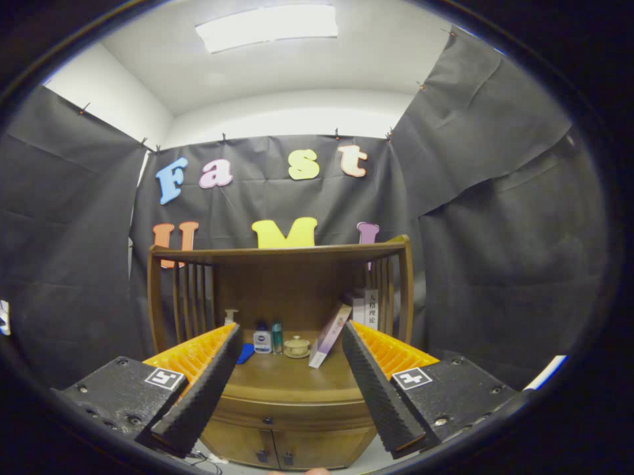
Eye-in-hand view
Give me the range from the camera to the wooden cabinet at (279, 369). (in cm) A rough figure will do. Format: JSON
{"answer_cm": 49}

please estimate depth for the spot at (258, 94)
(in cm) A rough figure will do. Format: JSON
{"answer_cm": 195}

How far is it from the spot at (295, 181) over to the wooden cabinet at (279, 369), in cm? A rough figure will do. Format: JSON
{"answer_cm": 110}

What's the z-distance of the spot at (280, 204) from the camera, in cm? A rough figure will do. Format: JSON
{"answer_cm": 117}

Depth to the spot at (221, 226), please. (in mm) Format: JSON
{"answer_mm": 1091}

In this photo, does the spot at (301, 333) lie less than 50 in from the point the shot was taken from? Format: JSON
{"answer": true}

